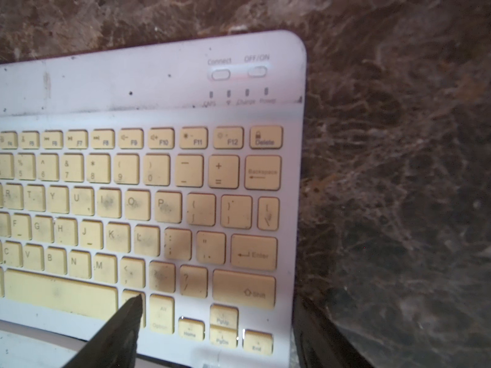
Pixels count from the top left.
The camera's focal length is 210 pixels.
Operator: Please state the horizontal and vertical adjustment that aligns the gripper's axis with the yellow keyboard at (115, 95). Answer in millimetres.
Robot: Shift 53 mm left and 81 mm up.
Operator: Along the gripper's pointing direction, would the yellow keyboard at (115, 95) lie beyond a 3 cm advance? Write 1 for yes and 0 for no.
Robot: 1
